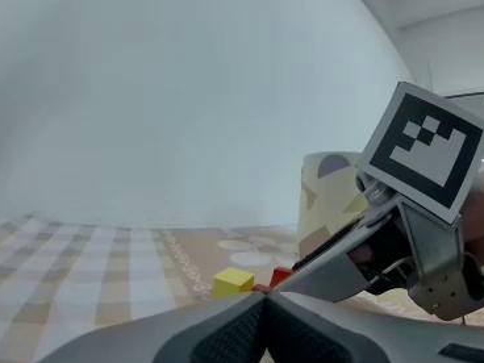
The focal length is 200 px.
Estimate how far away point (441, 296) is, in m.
0.10
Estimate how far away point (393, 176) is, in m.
0.10
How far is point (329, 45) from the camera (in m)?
0.85
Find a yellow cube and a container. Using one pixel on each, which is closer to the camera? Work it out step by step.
Yellow cube: pixel (233, 280), depth ≈ 17.1 cm
Container: pixel (325, 196), depth ≈ 31.2 cm
Compare the depths: 17.1 < 31.2
Closer: yellow cube
